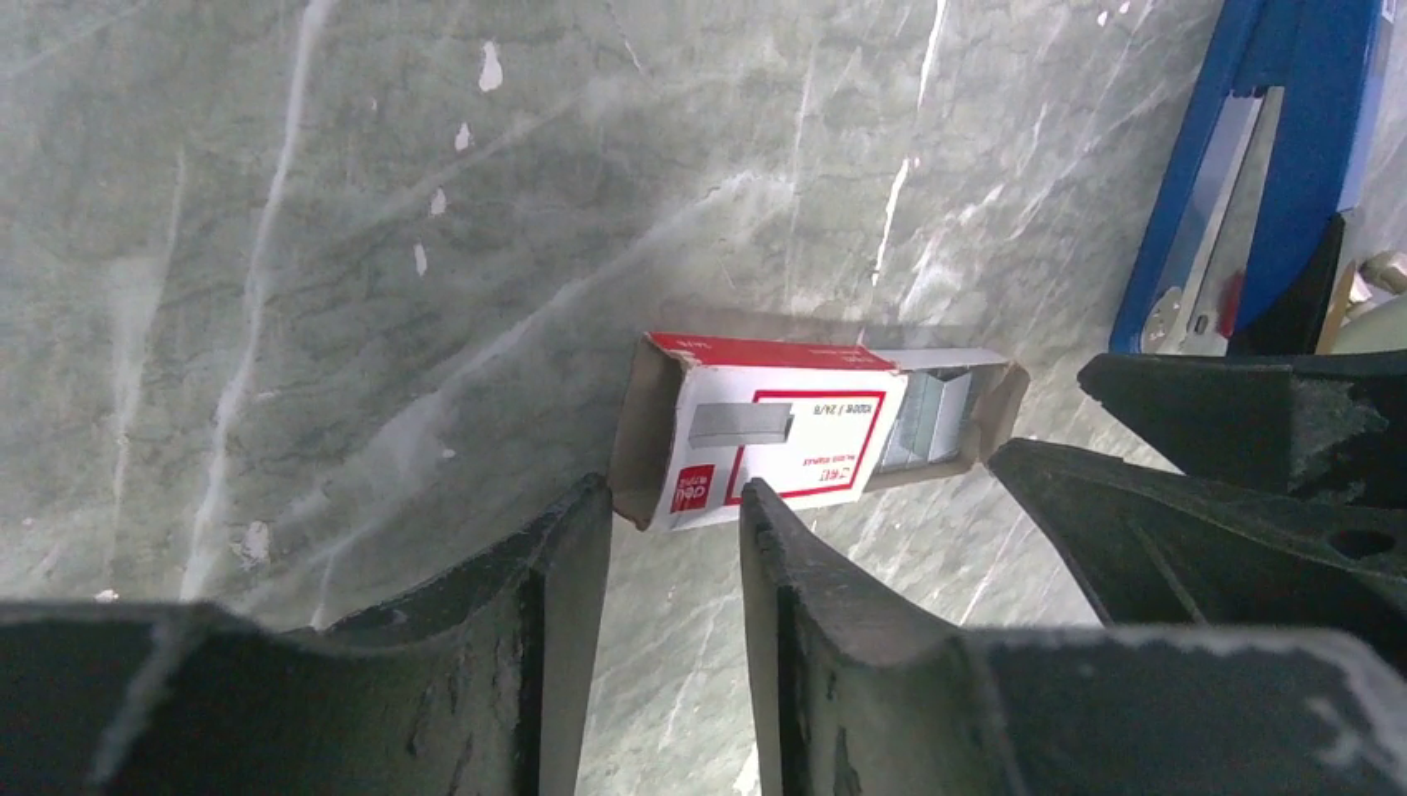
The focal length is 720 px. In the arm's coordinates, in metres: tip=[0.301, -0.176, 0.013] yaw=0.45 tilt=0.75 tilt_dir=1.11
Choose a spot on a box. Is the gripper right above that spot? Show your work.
Box: pixel (745, 410)
Going straight down, the gripper lands at: (672, 486)
Offset right in the picture: about 0.015 m
Offset up in the picture: about 0.016 m
Picture right, in the arm's axes = (cos(yaw), sin(yaw)) = (cos(0.45), sin(0.45)) = (0.900, 0.435)
Picture up, in the arm's axes = (-sin(yaw), cos(yaw)) = (-0.435, 0.900)
Move = offset right * picture right + offset up * picture up = 0.015 * (0.900, 0.435) + 0.016 * (-0.435, 0.900) = (0.007, 0.021) m
Goal = tip + move = (0.301, -0.176) + (0.007, 0.021) = (0.308, -0.155) m
Distance to move = sqrt(0.007^2 + 0.021^2) = 0.022 m
Lined up (within 0.02 m)? 0.022 >= 0.02, so no
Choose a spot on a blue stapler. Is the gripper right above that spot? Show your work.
Blue stapler: pixel (1243, 261)
Going straight down, the gripper lands at: (672, 486)
Offset right in the picture: about 0.229 m
Offset up in the picture: about 0.019 m
Picture right, in the arm's axes = (cos(yaw), sin(yaw)) = (cos(0.45), sin(0.45)) = (0.900, 0.435)
Picture up, in the arm's axes = (-sin(yaw), cos(yaw)) = (-0.435, 0.900)
Move = offset right * picture right + offset up * picture up = 0.229 * (0.900, 0.435) + 0.019 * (-0.435, 0.900) = (0.198, 0.117) m
Goal = tip + move = (0.301, -0.176) + (0.198, 0.117) = (0.499, -0.059) m
Distance to move = sqrt(0.198^2 + 0.117^2) = 0.230 m
Lined up (within 0.02 m)? 0.230 >= 0.02, so no
